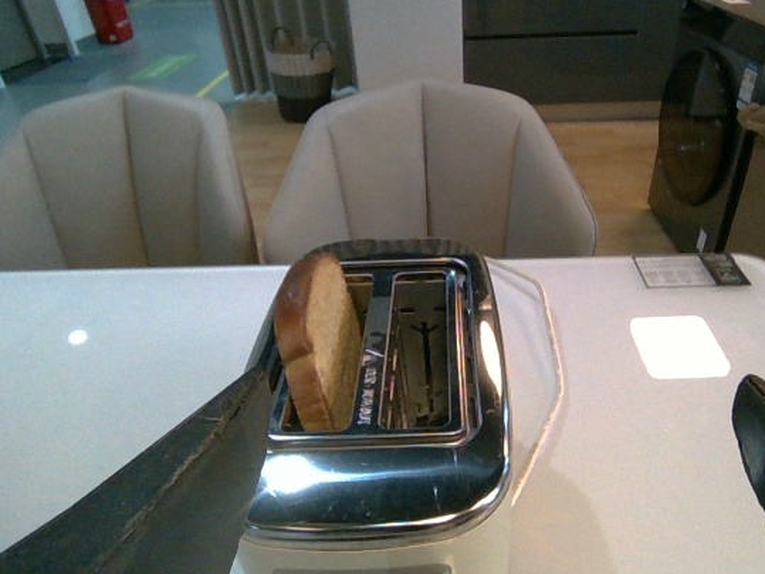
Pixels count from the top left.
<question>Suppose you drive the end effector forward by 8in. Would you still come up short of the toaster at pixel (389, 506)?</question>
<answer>no</answer>
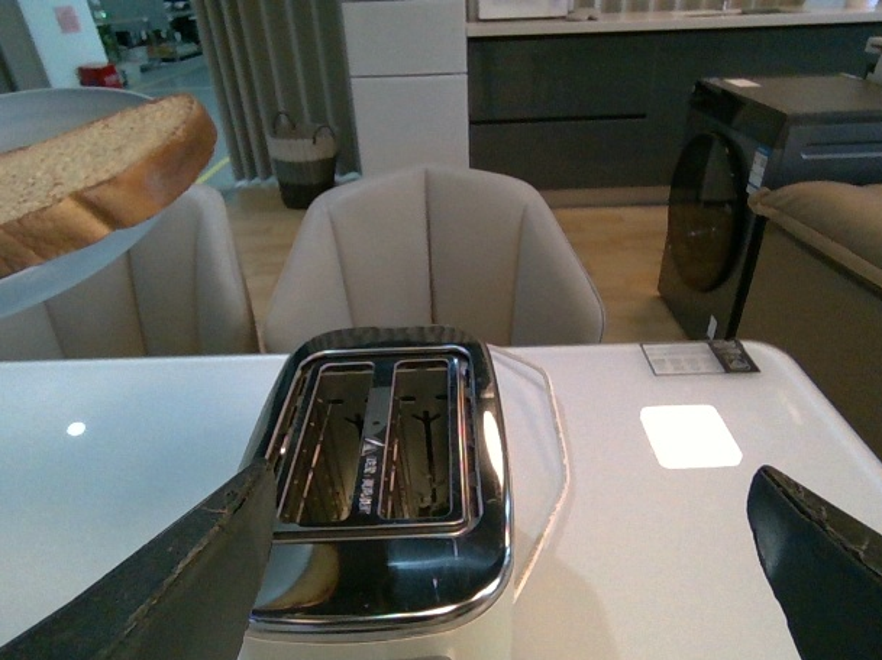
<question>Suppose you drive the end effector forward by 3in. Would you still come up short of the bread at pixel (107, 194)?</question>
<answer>yes</answer>
